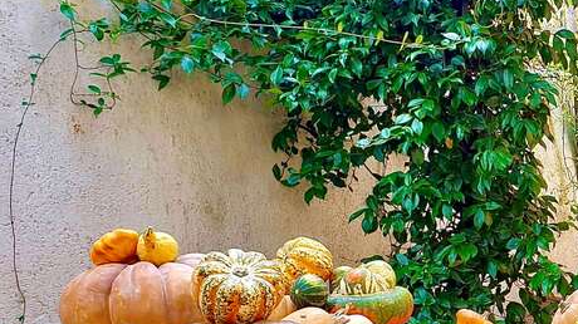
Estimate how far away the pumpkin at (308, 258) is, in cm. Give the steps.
Edges: (276, 258), (333, 258)
Physical size ≈ 18.4 cm
Size in pixels = 333 - 276 = 57 px
Focal length ≈ 860 px
Depth = focal length * physical size / size in pixels = 860 * 18.4 / 57 = 277.6 cm
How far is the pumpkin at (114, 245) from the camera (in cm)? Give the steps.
Edges: (90, 247), (137, 247)
Physical size ≈ 15.3 cm
Size in pixels = 137 - 90 = 47 px
Depth = focal length * physical size / size in pixels = 860 * 15.3 / 47 = 280.0 cm
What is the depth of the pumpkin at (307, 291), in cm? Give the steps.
Edges: (289, 291), (329, 291)
Physical size ≈ 12.1 cm
Size in pixels = 329 - 289 = 40 px
Depth = focal length * physical size / size in pixels = 860 * 12.1 / 40 = 260.1 cm
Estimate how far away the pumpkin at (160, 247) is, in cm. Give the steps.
Edges: (136, 249), (179, 249)
Physical size ≈ 13.6 cm
Size in pixels = 179 - 136 = 43 px
Depth = focal length * physical size / size in pixels = 860 * 13.6 / 43 = 272.0 cm
